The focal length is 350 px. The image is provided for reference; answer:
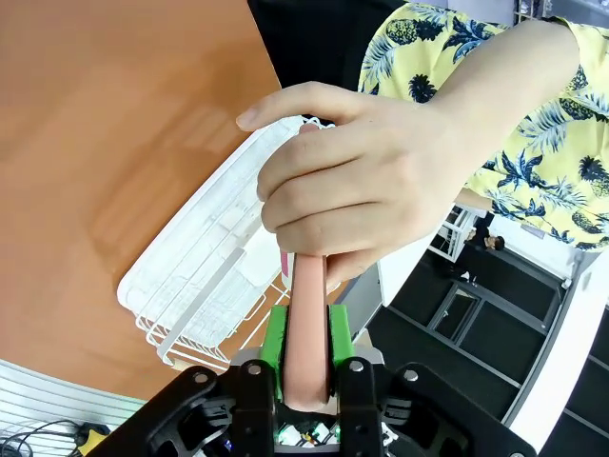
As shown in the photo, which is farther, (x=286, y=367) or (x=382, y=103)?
(x=382, y=103)

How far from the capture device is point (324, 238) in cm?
19.5

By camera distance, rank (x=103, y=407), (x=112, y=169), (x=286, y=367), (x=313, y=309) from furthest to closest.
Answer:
(x=103, y=407) → (x=112, y=169) → (x=313, y=309) → (x=286, y=367)

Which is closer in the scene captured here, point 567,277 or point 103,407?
point 103,407

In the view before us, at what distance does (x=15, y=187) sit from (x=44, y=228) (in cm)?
6.6

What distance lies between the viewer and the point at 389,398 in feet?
0.330

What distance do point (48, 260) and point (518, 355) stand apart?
5.361 metres

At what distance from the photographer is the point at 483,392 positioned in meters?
3.998

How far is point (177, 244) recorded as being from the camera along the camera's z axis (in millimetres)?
500

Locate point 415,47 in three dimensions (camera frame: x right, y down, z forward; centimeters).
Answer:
(20.4, -34.2, 54.7)

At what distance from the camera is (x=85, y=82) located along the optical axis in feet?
0.967

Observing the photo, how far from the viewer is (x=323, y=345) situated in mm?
121

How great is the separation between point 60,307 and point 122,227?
0.481ft

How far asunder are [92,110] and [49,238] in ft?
0.527

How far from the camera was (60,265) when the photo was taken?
36.1 centimetres

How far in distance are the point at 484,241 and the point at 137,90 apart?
466.1 centimetres

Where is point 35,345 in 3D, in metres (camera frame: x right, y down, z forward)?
(-0.377, 0.156, 0.362)

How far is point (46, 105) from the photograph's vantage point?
27.1cm

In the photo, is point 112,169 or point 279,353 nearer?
point 279,353

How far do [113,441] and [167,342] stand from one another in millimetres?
356

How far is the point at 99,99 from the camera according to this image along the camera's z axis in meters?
0.319

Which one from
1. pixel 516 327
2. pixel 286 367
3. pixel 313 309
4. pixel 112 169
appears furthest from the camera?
pixel 516 327

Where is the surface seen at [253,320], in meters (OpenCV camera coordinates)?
(-0.118, 0.203, 0.786)
